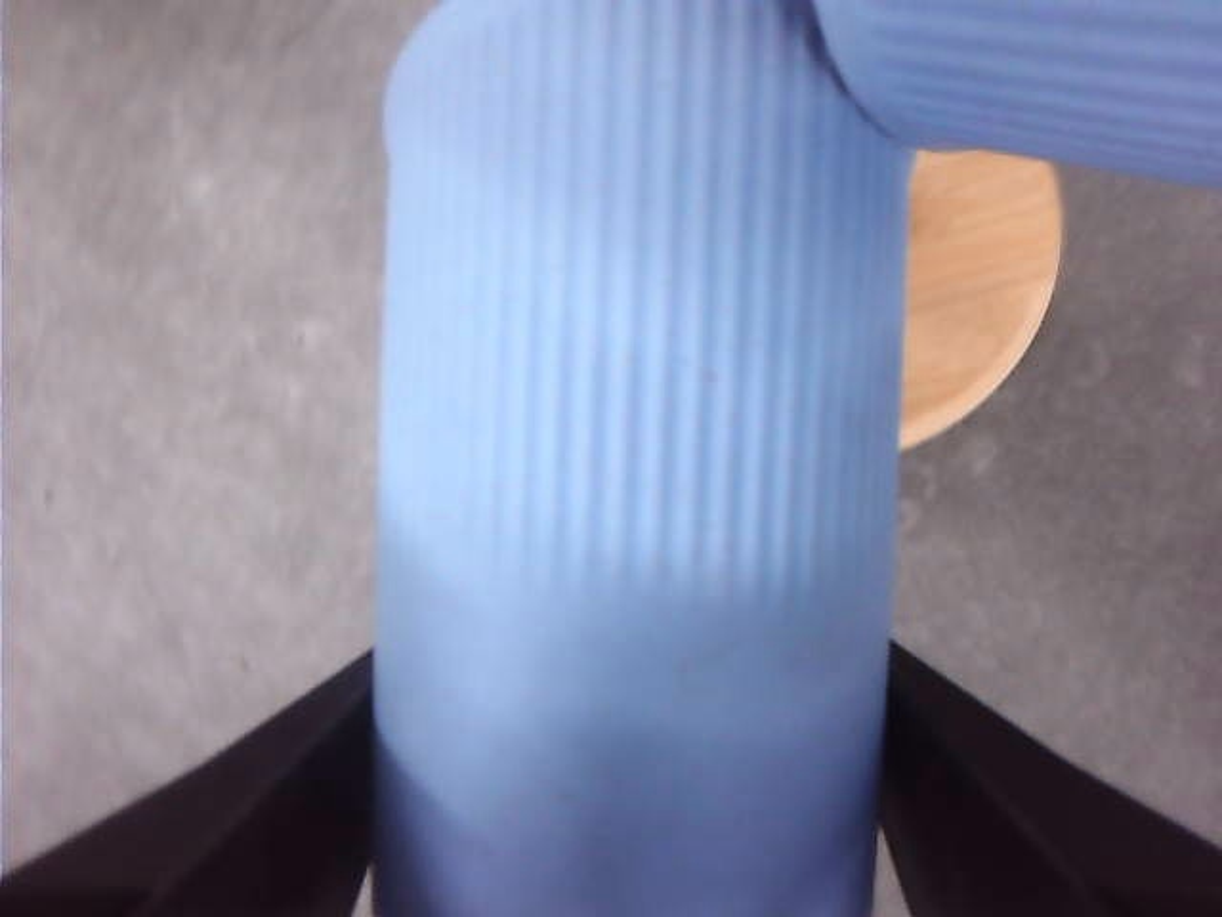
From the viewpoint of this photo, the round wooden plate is 26.7cm away.
